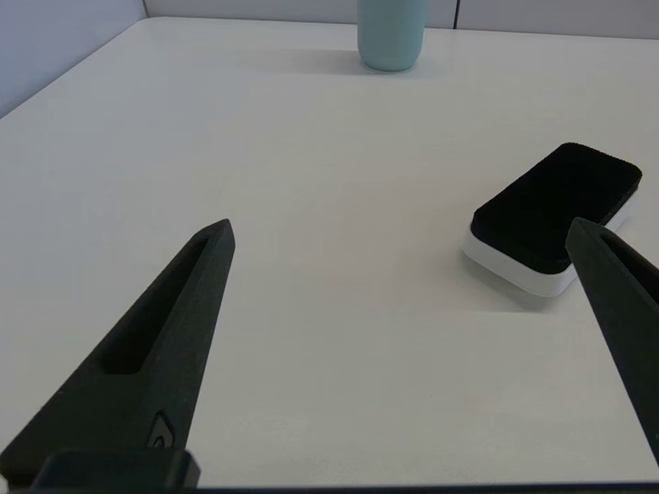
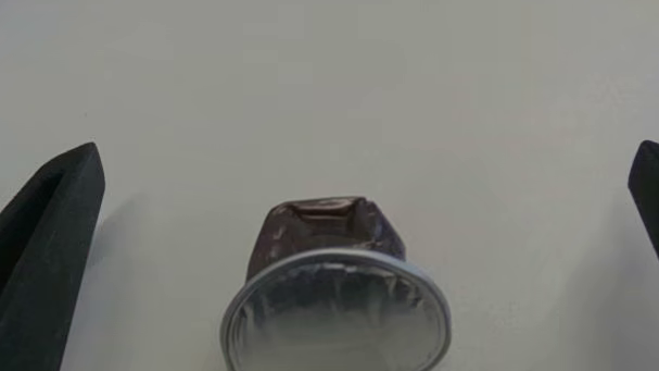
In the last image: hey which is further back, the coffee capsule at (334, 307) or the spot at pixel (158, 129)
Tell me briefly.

The spot at pixel (158, 129), by depth.

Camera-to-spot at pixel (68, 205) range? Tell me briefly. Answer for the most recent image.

Roughly 4.1 in.

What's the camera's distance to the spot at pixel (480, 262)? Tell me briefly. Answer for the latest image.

The spot at pixel (480, 262) sits about 5.6 in away.

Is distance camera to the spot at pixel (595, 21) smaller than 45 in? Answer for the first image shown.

Yes

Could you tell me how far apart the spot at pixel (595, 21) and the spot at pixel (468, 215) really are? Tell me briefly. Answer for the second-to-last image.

My estimate is 17.7 in.

